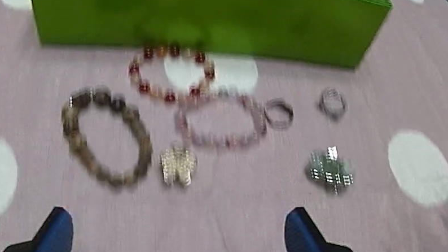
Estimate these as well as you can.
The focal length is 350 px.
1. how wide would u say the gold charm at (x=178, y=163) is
About 2.1 centimeters, judging by the image.
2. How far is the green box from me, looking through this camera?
I'd say 22.8 centimeters.
